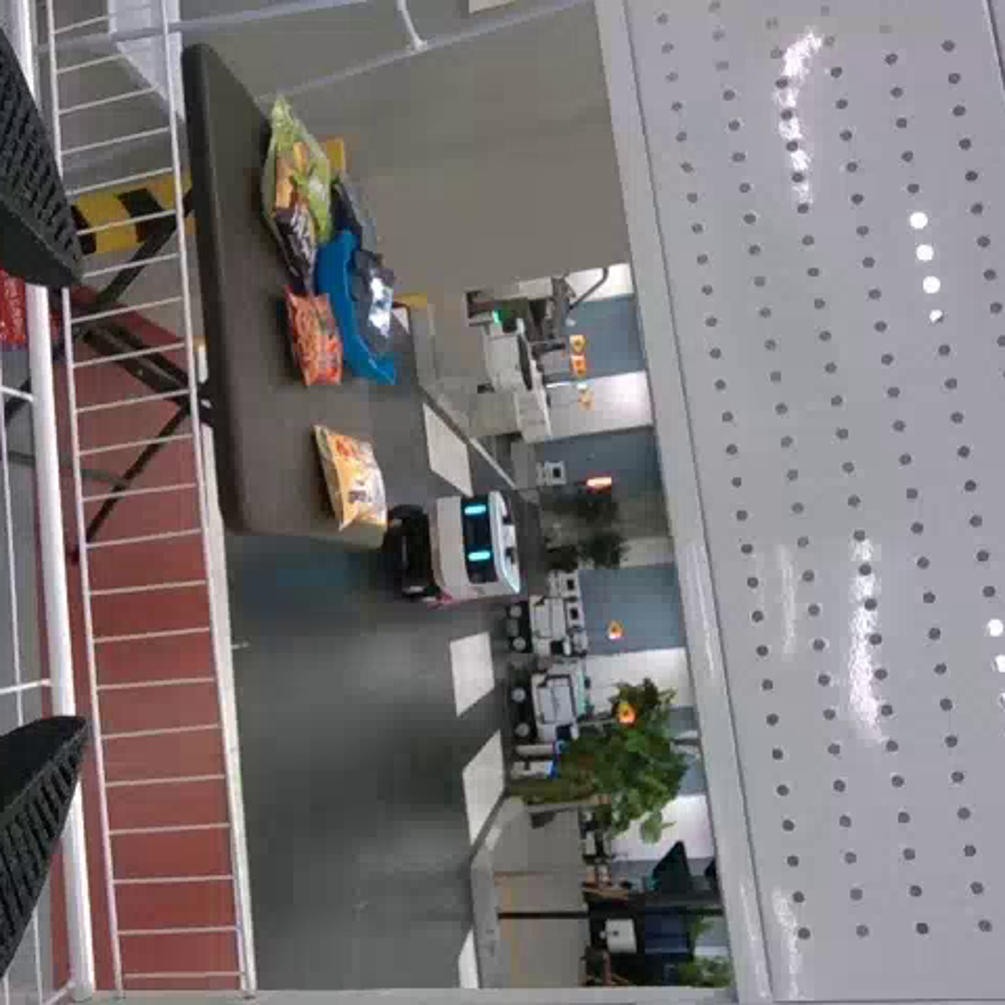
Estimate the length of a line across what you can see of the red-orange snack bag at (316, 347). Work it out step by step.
Actual span ≈ 15.4 cm
Endpoints: (310, 297), (321, 384)
Span in the image = sqrt((321 - 310)^2 + (384 - 297)^2) = 88 px
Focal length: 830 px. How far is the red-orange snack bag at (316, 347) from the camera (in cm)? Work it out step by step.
Depth = focal length * actual span / span in the image = 830 * 15.4 / 88 = 145.2 cm
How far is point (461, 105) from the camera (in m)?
1.718
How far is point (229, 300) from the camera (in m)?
1.210
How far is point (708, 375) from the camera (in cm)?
39.6
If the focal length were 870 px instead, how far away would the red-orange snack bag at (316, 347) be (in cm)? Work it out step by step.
Depth = focal length * actual span / span in the image = 870 * 15.4 / 88 = 152.2 cm
